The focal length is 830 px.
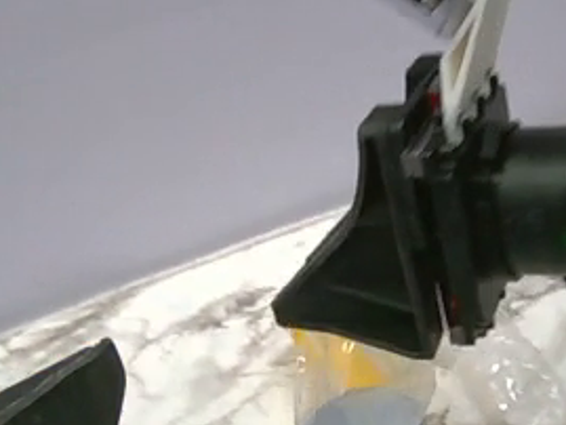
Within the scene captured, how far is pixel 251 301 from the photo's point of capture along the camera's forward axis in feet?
2.630

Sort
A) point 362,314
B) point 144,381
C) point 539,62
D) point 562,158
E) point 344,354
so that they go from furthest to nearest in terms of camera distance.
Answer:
point 539,62 > point 144,381 > point 344,354 > point 362,314 > point 562,158

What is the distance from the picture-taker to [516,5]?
85.3 cm

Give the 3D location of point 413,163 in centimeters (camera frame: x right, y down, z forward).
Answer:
(4.4, -1.7, 27.6)

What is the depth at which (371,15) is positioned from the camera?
0.799m

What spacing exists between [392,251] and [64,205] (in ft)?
1.759

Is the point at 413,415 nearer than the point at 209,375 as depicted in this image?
Yes

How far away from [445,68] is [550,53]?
682 millimetres

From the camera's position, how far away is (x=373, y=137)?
28.3 centimetres

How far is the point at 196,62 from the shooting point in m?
0.764

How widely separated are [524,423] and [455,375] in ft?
0.249

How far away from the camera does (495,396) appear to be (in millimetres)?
654

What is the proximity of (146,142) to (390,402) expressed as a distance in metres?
0.468

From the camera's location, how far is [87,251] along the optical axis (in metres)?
0.828

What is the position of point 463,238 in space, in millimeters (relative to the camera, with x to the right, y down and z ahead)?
(64, 9, 288)

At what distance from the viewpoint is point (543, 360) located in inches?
26.61

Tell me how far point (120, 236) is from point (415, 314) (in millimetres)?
557

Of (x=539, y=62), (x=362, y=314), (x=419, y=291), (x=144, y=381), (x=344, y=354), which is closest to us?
(x=419, y=291)

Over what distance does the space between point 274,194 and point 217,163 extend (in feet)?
0.251

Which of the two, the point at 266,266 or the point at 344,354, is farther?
the point at 266,266

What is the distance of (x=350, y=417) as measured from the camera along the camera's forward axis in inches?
14.79

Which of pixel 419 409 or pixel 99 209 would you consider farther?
pixel 99 209

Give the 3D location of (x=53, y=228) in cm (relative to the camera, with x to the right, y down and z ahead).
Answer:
(-20.9, 1.6, 80.1)
